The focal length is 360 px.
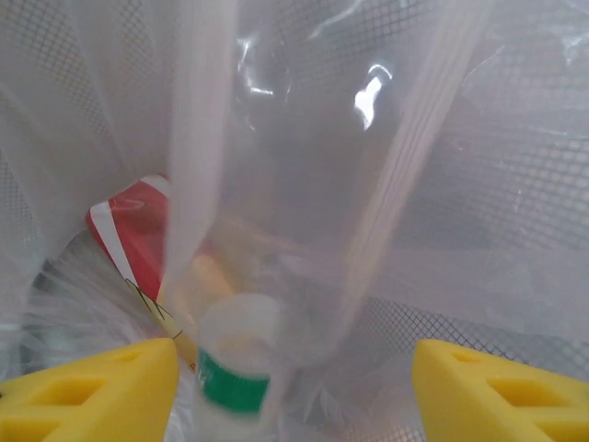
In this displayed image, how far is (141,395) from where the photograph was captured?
0.074 metres

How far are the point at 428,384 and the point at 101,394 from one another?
2.75 inches

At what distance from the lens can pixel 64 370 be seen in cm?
7.2

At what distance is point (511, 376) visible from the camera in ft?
0.232

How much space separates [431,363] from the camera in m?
0.083

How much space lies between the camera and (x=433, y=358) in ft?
0.268

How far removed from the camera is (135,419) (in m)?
0.071

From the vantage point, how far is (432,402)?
0.083 meters

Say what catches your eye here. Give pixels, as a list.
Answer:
- green-capped bottle (235, 368)

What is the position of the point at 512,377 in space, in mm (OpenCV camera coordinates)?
(44, 30, 70)

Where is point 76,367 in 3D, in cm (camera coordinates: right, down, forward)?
(-4.4, 3.0, 7.4)

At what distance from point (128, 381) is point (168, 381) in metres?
0.022

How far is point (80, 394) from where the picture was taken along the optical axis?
7.2 centimetres

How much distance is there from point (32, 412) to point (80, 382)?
12 millimetres

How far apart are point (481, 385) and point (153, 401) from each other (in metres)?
0.068
